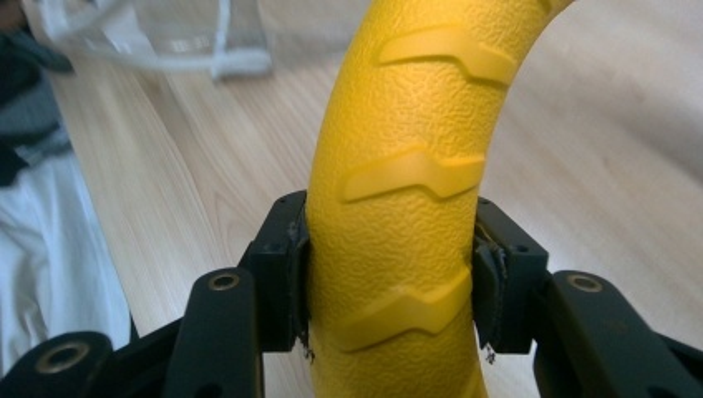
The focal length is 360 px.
**Question:** which one is more distant the point at (426, 201) or the point at (698, 234)
**Answer:** the point at (698, 234)

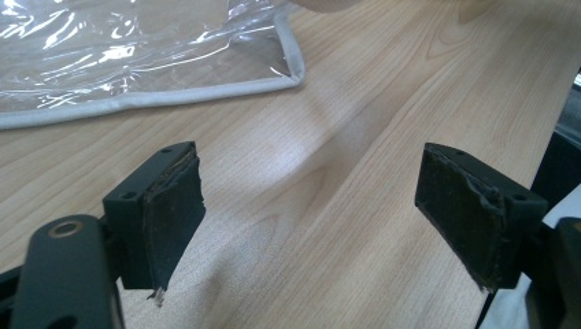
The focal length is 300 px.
**Question:** which one is more distant the point at (433, 311) or the point at (28, 61)
**Answer:** the point at (28, 61)

